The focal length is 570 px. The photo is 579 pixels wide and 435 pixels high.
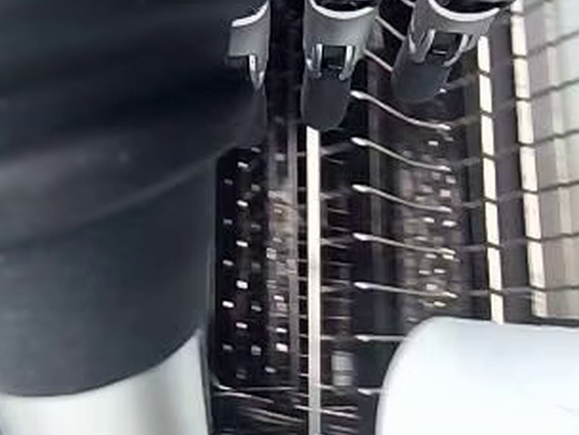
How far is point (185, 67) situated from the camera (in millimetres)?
55

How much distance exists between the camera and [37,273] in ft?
0.177

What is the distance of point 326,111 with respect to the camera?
0.671ft

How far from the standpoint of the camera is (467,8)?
14.8 cm

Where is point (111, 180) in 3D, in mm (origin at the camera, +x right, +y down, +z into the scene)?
(-16, -3, 51)

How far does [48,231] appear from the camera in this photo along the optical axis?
5.1cm

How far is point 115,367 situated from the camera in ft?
0.197

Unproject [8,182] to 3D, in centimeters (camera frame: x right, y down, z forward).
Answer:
(-2.5, -0.3, 4.8)

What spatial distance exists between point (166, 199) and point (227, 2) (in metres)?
0.020

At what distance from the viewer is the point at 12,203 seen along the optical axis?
48mm

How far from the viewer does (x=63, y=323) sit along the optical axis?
0.187 feet

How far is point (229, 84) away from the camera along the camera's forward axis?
61mm

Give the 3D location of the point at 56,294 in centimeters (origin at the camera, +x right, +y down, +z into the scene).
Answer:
(-2.4, 0.8, 5.6)

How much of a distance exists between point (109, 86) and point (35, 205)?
13 millimetres
